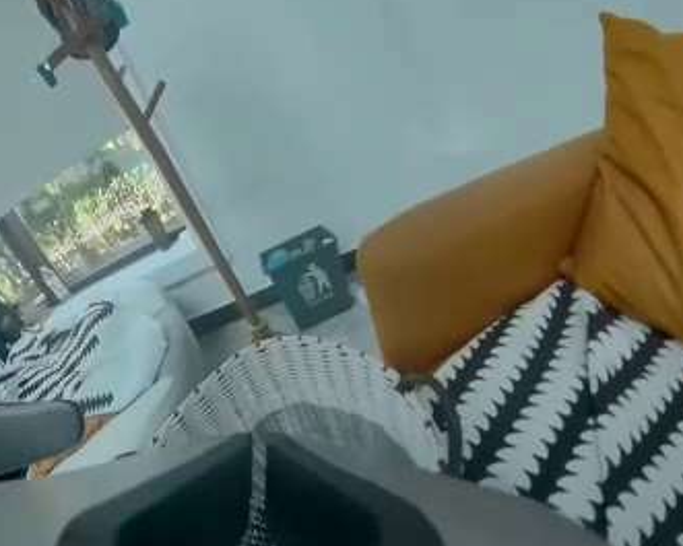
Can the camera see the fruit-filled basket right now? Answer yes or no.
No.
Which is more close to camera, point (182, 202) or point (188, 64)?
Point (182, 202).
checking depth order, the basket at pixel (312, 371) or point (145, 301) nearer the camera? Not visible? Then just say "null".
The basket at pixel (312, 371).
